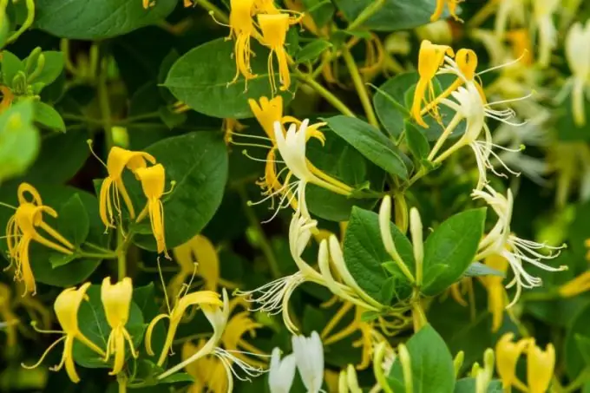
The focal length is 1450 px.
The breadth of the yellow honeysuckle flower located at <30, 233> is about 2.6 cm.
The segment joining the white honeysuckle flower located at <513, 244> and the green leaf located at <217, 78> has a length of 13.0 cm.
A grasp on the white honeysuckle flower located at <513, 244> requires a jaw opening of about 3.3 cm.
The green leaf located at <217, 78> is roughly 3.0 cm across.
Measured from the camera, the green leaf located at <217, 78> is 56.0 cm away.
